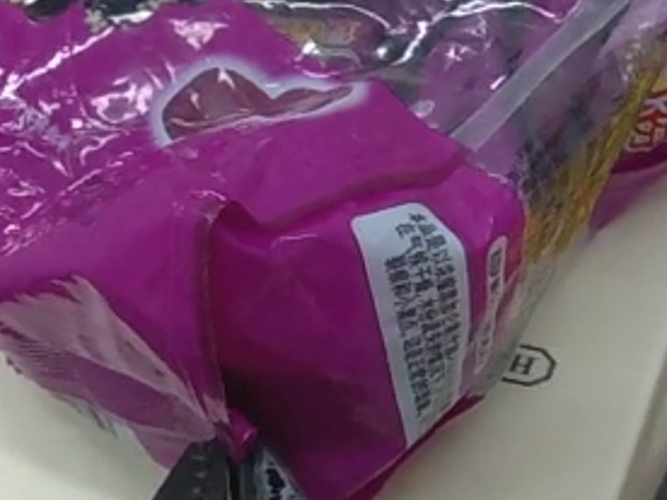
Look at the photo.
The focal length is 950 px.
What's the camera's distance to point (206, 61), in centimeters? 14
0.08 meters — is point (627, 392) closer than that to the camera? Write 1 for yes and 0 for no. 0
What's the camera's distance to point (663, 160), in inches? 8
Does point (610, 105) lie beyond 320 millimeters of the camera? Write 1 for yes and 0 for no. 0
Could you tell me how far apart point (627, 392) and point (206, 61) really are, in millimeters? 97
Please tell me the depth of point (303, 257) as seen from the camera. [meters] 0.12
